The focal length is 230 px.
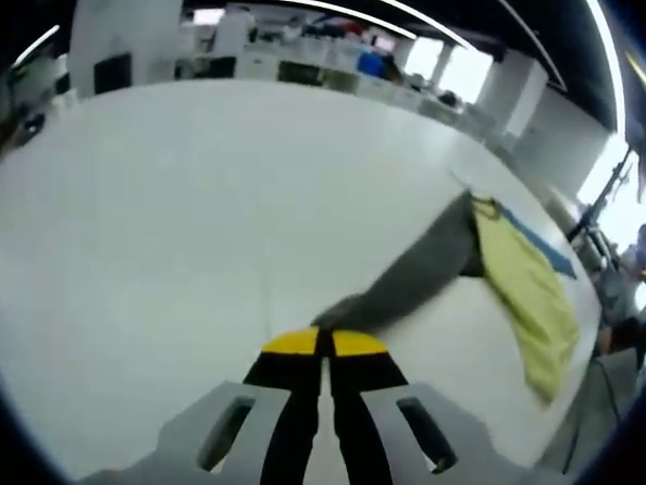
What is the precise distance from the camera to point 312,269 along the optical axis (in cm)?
21.9

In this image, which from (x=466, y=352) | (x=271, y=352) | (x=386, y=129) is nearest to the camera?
(x=271, y=352)

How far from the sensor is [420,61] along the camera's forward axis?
13.248 ft

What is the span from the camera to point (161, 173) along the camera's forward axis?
25.0 centimetres

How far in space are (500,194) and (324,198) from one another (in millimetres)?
605

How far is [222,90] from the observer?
524 millimetres

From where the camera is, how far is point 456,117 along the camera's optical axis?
207.6 centimetres

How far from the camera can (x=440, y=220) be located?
1.084 feet

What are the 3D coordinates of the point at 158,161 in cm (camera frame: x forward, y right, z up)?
(26.4, -24.6, 11.7)

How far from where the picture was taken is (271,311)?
0.181 metres

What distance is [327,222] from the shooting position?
266mm

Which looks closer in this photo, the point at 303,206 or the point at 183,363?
the point at 183,363

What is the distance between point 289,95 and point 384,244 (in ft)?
1.894

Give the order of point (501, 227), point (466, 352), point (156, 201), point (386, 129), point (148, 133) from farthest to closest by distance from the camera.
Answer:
point (386, 129) → point (501, 227) → point (148, 133) → point (156, 201) → point (466, 352)

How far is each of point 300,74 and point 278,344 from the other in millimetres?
3149

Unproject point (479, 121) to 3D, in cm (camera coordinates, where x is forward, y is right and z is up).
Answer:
(208.0, 194.0, 147.4)

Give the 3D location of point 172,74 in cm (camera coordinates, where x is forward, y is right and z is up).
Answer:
(167.4, -173.0, 189.1)

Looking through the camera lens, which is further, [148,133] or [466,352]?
[148,133]

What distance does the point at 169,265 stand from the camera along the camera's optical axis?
0.178 m

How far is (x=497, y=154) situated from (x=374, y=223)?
3.688 metres

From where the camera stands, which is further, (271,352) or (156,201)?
(156,201)

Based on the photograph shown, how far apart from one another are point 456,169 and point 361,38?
556.3cm

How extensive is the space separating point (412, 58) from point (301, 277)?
6419mm
